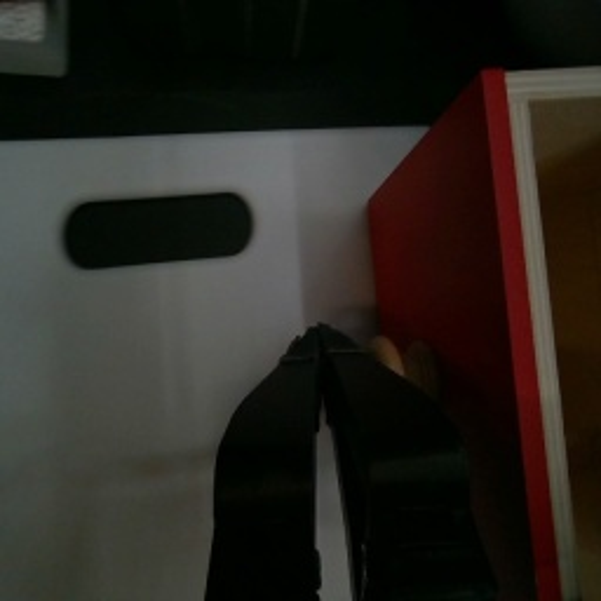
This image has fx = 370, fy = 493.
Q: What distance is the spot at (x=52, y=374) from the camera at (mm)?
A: approximately 181 millimeters
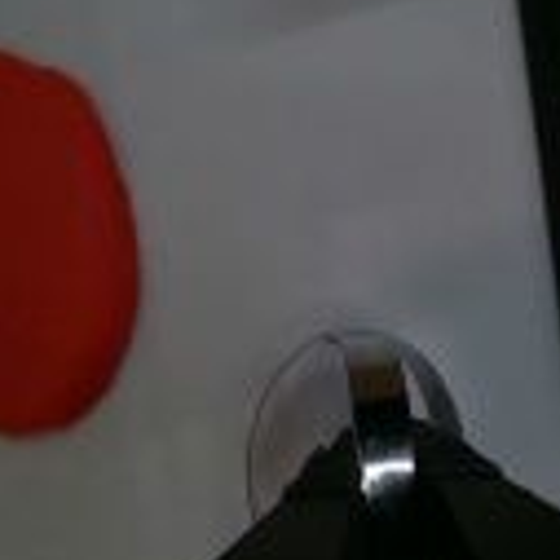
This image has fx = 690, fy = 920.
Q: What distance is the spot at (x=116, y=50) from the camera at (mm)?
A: approximately 221 millimeters
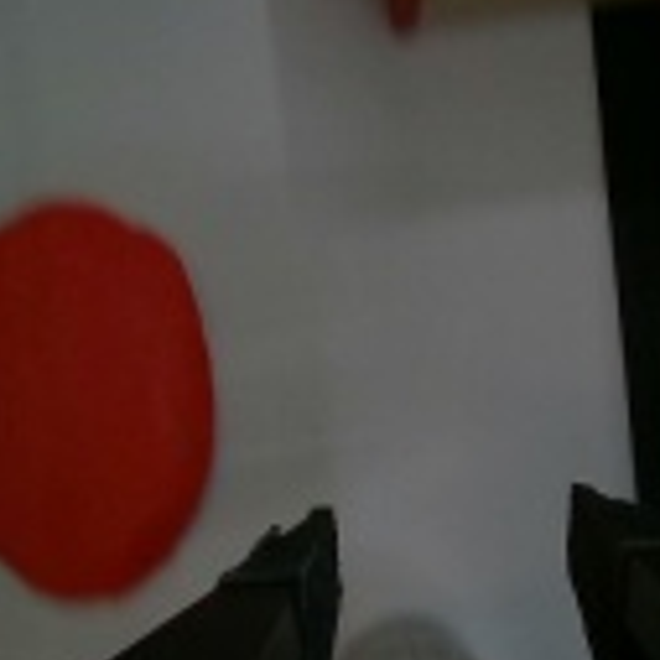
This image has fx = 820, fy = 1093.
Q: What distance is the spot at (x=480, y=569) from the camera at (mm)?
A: approximately 254 millimeters
